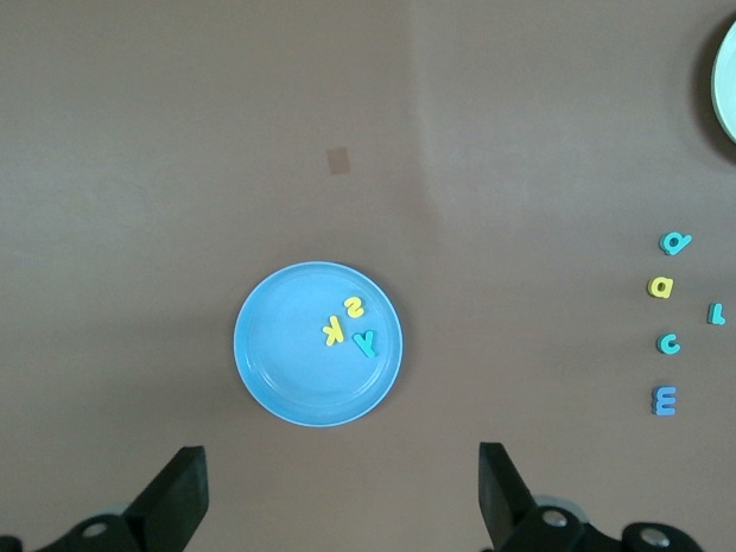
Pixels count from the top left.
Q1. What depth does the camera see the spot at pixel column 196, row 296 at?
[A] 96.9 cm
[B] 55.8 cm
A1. B

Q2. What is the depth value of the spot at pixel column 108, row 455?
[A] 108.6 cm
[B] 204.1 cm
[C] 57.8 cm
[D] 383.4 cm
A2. C

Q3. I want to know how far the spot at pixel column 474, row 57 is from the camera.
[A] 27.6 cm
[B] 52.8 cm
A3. B

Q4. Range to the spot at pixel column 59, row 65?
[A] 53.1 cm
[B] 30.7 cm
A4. A

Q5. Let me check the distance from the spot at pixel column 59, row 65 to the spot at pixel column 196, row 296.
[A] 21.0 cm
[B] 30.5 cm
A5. B

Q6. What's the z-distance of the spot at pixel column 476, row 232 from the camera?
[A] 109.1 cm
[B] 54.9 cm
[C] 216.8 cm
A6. B

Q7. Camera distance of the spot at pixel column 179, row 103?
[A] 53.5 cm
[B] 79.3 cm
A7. A

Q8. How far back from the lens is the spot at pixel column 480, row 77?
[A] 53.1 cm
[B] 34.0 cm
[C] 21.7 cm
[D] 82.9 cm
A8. A

